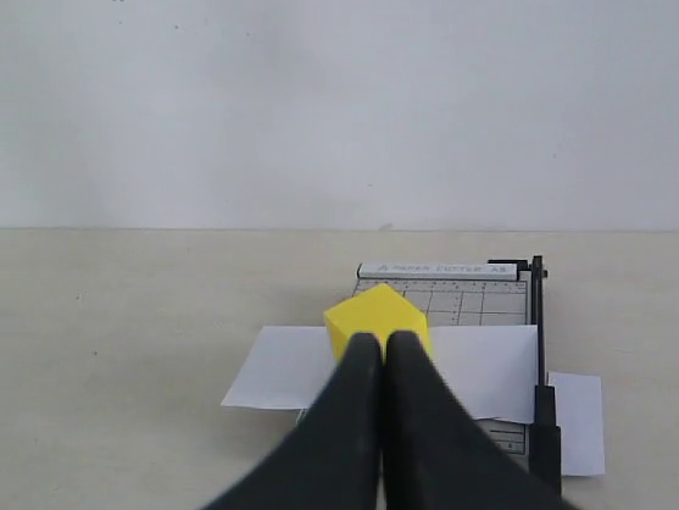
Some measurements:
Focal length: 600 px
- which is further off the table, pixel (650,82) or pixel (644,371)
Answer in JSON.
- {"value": "pixel (650,82)"}
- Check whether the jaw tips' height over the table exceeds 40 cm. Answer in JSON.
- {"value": false}
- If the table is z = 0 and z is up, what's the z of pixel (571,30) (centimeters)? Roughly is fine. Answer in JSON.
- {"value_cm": 24}
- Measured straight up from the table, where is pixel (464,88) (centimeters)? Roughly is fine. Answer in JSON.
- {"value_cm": 19}
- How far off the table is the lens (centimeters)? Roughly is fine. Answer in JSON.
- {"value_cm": 40}
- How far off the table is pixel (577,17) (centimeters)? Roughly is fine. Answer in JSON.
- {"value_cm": 25}
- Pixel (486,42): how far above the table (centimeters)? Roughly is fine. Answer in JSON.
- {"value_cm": 23}
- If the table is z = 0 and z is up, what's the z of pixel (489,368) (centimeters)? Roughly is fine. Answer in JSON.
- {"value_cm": 4}
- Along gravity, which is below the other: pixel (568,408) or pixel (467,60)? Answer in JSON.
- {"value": "pixel (568,408)"}
